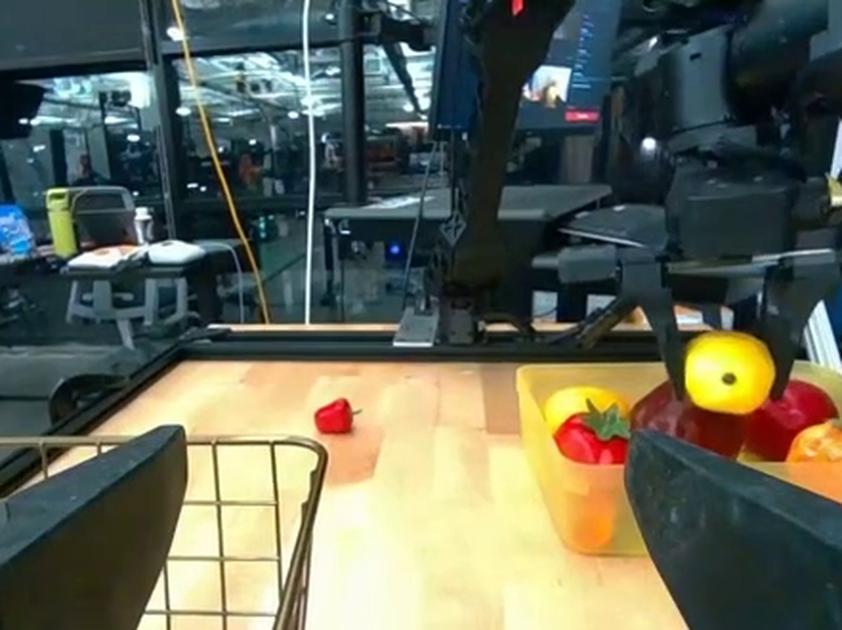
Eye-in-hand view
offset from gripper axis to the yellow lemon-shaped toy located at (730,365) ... right: 20.3 cm, then down: 7.6 cm
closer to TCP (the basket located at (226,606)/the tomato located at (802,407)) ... the basket
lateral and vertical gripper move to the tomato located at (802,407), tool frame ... right: 27.7 cm, then down: 11.8 cm
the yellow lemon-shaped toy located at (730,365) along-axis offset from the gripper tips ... 23.1 cm
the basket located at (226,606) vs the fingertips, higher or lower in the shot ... lower
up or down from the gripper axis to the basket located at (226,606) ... down
